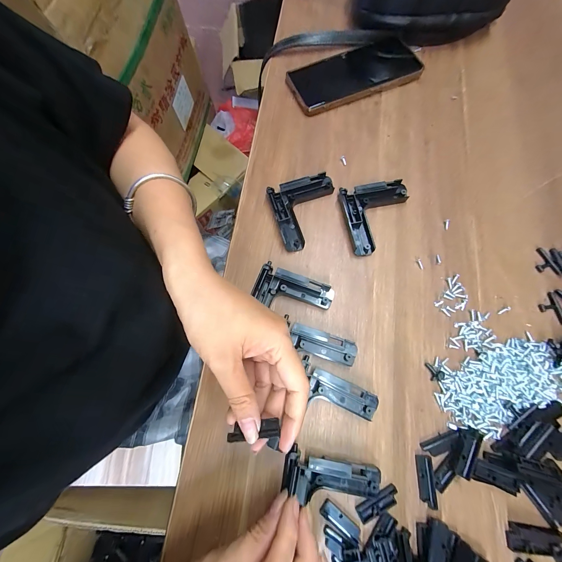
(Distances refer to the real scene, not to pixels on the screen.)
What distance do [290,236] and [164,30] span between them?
0.641 m

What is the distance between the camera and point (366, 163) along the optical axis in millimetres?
307

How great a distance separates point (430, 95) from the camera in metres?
0.328

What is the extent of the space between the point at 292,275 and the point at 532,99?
38.5cm

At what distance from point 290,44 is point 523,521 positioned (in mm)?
552

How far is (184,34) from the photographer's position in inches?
24.78

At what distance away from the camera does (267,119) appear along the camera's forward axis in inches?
13.10

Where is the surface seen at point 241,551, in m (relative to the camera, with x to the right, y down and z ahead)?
(-0.025, 0.166, 0.159)

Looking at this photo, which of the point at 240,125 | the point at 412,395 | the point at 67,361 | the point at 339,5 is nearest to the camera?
the point at 67,361

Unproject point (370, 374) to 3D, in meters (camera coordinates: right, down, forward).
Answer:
(0.082, 0.086, 0.237)

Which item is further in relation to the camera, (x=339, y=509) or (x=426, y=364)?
(x=426, y=364)

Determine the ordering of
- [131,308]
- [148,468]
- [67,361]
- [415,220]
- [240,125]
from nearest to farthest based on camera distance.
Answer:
[67,361]
[131,308]
[415,220]
[148,468]
[240,125]

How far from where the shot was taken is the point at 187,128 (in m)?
0.749

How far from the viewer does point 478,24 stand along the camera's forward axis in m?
0.332

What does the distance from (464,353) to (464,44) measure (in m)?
0.418

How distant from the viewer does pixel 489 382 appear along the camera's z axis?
0.225 meters

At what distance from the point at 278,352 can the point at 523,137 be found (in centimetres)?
39.7

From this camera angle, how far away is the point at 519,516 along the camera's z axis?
200 millimetres

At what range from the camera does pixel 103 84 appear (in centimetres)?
21.0

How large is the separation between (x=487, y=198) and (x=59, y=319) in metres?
0.406

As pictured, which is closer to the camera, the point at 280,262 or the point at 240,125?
the point at 280,262

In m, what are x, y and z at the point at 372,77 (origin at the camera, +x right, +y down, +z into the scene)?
(0.129, -0.287, 0.365)

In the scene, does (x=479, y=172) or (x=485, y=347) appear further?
(x=479, y=172)
